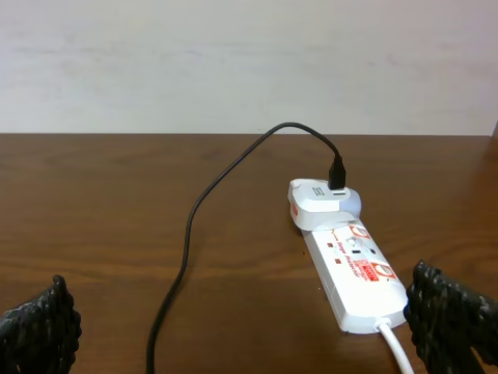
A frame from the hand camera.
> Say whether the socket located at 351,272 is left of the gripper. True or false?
False
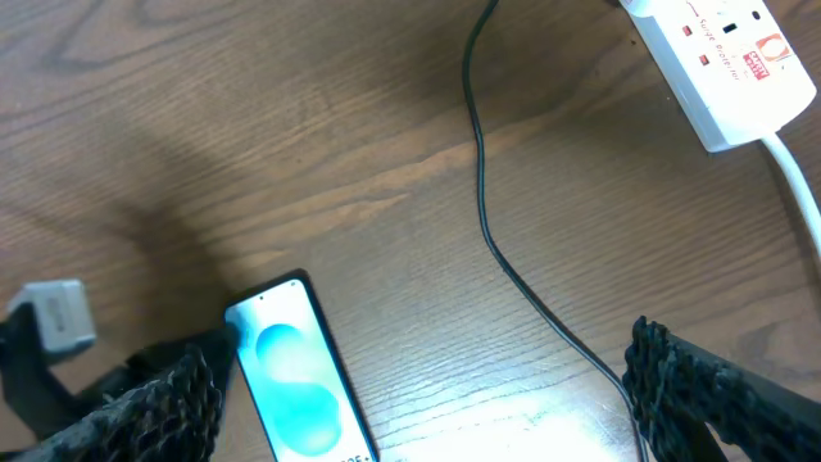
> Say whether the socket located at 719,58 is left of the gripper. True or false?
False
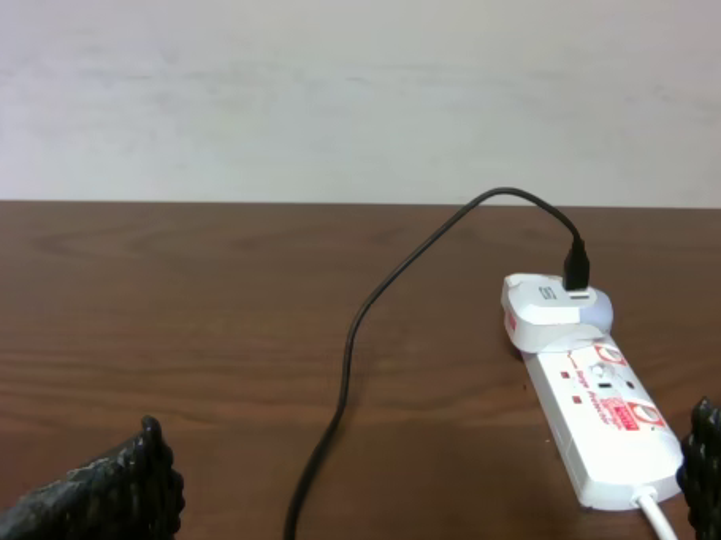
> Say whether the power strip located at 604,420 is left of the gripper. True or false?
False
